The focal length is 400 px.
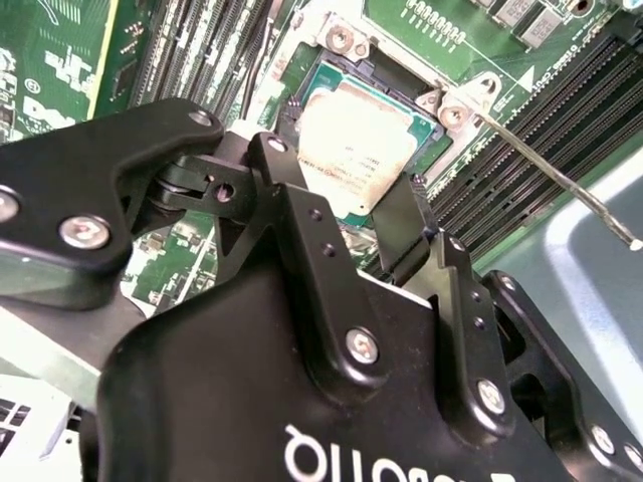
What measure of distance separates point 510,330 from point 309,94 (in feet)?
0.321

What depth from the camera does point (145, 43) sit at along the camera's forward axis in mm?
127

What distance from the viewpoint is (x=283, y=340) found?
7.0cm

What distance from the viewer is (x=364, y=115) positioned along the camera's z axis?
13.8 centimetres

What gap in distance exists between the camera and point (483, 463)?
70 millimetres

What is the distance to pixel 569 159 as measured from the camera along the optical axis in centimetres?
14.7

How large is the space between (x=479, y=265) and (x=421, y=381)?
0.401ft

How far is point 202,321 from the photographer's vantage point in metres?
0.065

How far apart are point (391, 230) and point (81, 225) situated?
10.7 cm

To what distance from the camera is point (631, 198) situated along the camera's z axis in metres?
0.146

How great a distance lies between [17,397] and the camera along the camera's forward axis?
21.9cm

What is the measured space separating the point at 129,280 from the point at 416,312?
0.174 metres

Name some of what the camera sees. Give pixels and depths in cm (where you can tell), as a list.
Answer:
- thin wire locking lever (548, 171)
- cpu (354, 146): 14.5 cm

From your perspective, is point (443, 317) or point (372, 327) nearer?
point (372, 327)

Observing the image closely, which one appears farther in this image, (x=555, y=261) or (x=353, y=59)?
(x=555, y=261)

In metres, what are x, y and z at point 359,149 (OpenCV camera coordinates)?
(0.015, -0.033, 0.145)

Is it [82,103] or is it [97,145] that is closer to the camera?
[97,145]

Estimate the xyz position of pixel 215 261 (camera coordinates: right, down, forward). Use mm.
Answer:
(-52, 11, 200)
